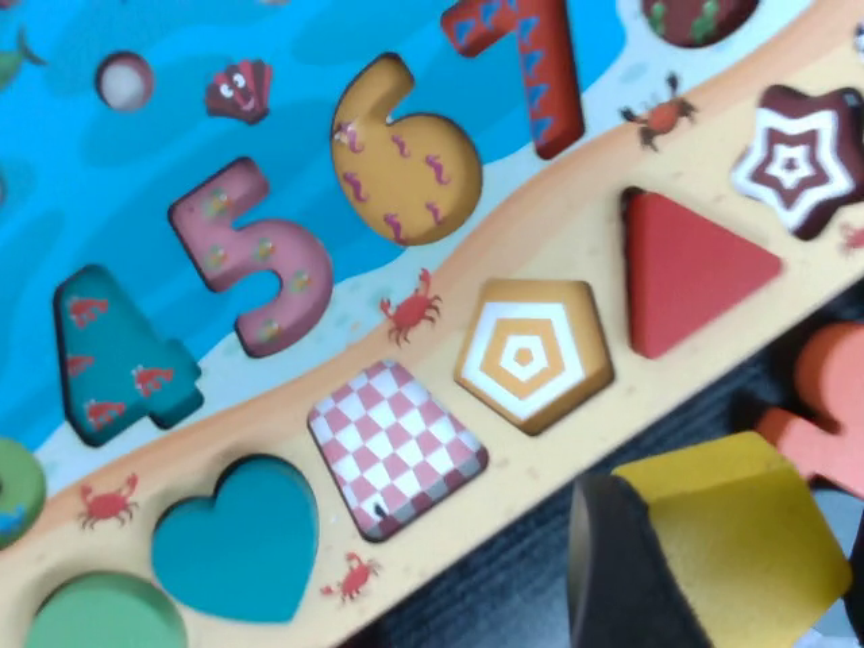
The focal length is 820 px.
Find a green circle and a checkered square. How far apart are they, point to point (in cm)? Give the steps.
Green circle: at (22, 478), depth ≈ 18.1 cm
Checkered square: at (397, 452), depth ≈ 18.9 cm
Difference across the image ≈ 8.2 cm
Depth difference = 18.9 − 18.1 = 0.8 cm
Straight-line distance = √(difference across the image² + depth difference²) = √(8.2² + 0.8²) = 8.2 cm
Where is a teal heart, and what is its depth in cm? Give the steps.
Position in the image: (232, 550)
Edges: (217, 616), (257, 456)
Size in the image = √((257 − 217)² + (616 − 456)²) = 165 px
True size ≈ 3.5 cm
Distance from the camera = focal length × true size ÷ size in the image = 820 × 3.5 ÷ 165 = 17.4 cm
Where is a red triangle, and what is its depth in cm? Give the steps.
Position in the image: (691, 269)
Edges: (628, 276), (780, 268)
Size in the image = √((780 − 628)² + (276 − 268)²) = 152 px
True size ≈ 3.3 cm
Distance from the camera = focal length × true size ÷ size in the image = 820 × 3.3 ÷ 152 = 17.8 cm
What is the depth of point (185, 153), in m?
0.176
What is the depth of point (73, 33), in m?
0.173
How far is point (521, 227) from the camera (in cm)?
18.1
